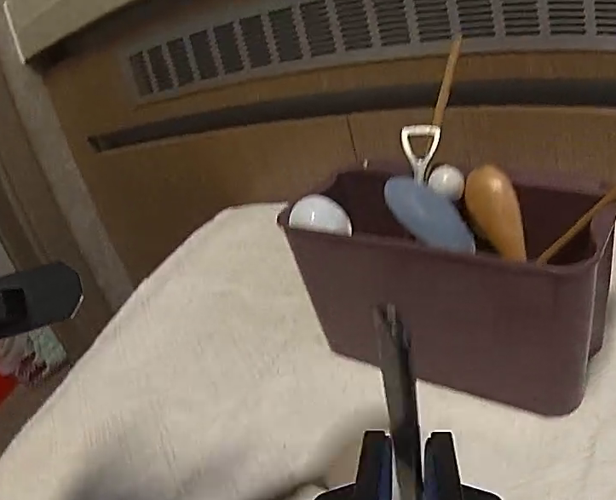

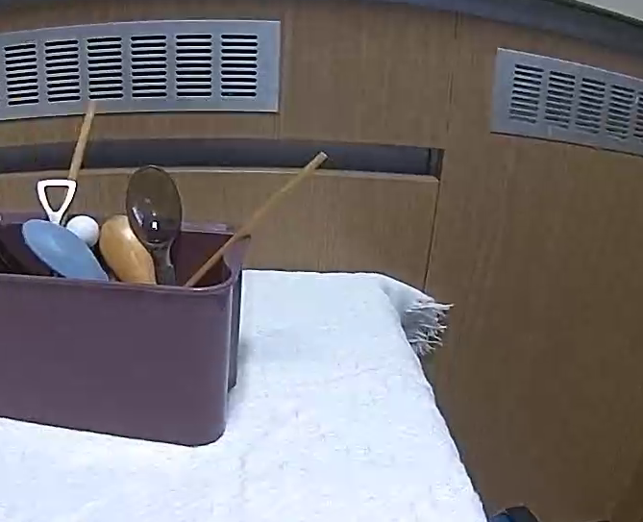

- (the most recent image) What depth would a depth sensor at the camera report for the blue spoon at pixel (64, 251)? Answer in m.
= 0.306
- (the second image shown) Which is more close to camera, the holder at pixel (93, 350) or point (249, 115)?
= holder at pixel (93, 350)
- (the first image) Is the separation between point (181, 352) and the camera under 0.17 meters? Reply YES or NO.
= NO
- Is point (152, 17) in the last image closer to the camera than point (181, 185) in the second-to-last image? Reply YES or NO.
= YES
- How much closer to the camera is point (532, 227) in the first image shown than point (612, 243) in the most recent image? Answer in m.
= 0.311
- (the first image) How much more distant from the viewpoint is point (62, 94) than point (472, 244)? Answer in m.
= 0.449
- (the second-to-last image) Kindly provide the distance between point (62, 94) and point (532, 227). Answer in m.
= 0.712
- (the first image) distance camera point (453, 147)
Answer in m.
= 0.472
